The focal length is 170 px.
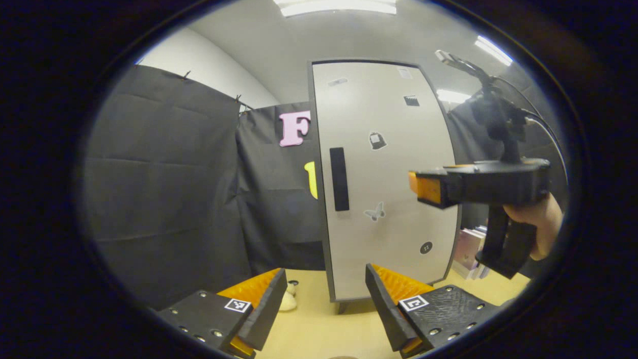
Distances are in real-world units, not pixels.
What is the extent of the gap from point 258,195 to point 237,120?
0.794 m

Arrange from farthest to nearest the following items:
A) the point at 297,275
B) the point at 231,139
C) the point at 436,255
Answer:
the point at 231,139
the point at 297,275
the point at 436,255

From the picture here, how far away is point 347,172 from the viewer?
38.6cm

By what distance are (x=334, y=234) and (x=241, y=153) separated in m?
1.102

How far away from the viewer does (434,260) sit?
0.356m

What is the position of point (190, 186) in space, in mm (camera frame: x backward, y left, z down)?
(-739, 753, 44)

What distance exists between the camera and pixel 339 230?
382 mm

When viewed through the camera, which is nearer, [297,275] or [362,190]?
[362,190]

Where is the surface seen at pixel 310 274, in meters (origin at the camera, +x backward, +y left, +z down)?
(-0.850, 0.057, 0.662)

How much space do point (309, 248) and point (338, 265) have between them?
0.713 meters

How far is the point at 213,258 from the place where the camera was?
2.509ft

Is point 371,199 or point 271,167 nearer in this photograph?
point 371,199

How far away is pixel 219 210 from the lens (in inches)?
36.36

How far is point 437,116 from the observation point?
374 mm

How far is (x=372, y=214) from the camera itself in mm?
376

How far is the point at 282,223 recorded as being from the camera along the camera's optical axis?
105.9 centimetres

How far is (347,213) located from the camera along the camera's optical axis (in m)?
0.381

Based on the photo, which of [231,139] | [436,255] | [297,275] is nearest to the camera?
[436,255]

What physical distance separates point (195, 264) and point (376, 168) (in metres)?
1.078

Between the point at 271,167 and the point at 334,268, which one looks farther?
the point at 271,167

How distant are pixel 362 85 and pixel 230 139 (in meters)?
1.110

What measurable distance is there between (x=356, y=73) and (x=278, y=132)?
101.3cm

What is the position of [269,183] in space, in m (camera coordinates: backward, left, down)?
(-1.123, 0.350, 0.030)
